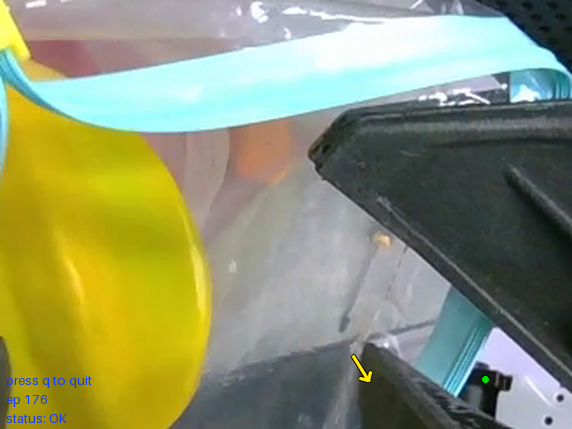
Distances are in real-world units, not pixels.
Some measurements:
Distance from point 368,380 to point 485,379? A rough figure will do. I'd say 46 cm.
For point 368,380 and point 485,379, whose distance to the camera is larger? It would be point 485,379.
